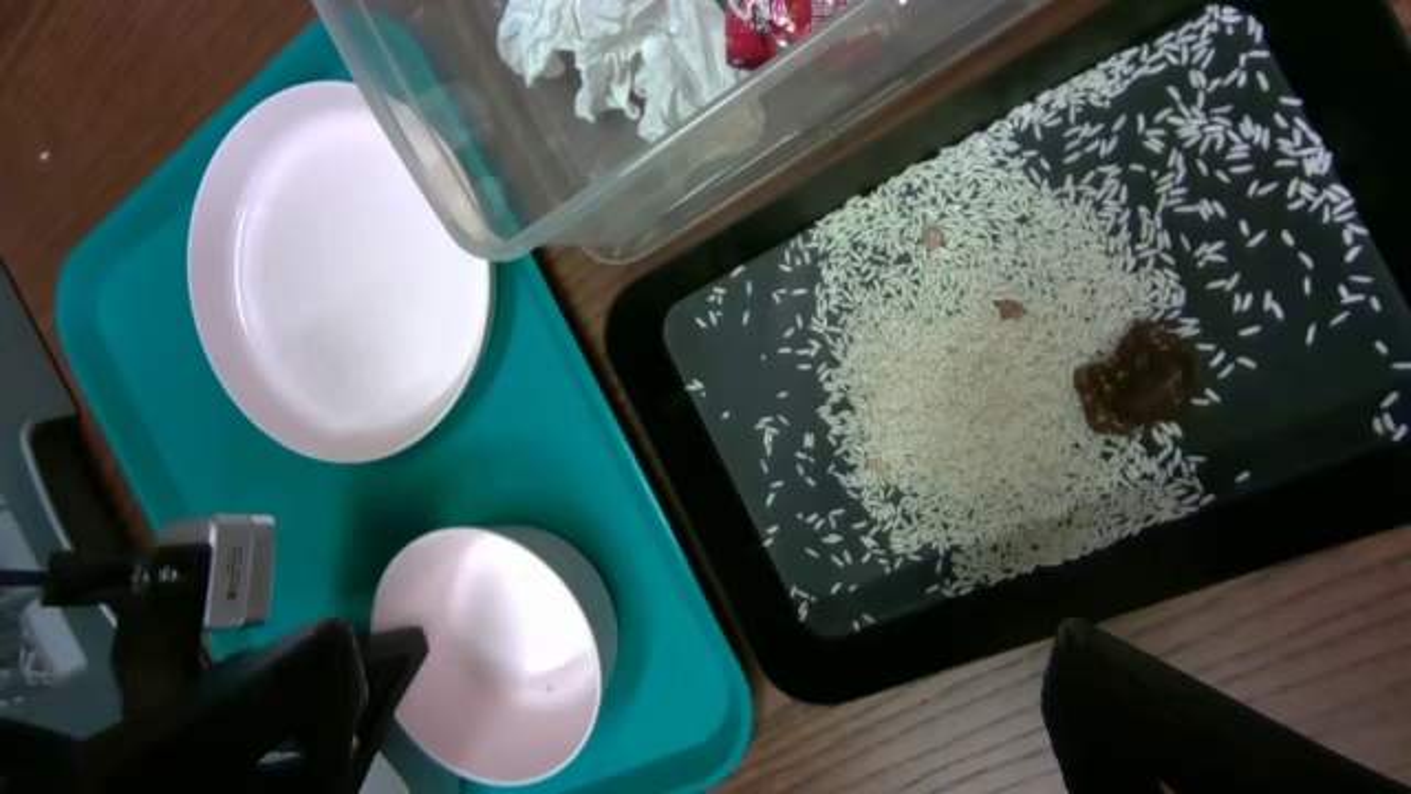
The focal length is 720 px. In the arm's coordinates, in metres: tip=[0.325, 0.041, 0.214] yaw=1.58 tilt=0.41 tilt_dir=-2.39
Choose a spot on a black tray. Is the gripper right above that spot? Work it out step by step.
Black tray: pixel (1339, 51)
Going straight down, the gripper lands at: (846, 413)
Error right in the image ≈ 0.158 m
Error up in the image ≈ 0.132 m
Image right, in the arm's axes = (cos(yaw), sin(yaw)) = (cos(1.58), sin(1.58)) = (-0.009, 1.000)
Image up, in the arm's axes = (-sin(yaw), cos(yaw)) = (-1.000, -0.009)
Move = error right · image right + error up · image up = 0.158 · (-0.009, 1.000) + 0.132 · (-1.000, -0.009) = (-0.133, 0.157) m
Goal = tip + move = (0.325, 0.041) + (-0.133, 0.157) = (0.192, 0.198) m
Length of the move = √((-0.133)² + 0.157²) = 0.206 m
Lined up (within 0.02 m)? 0.206 ≥ 0.02, so no
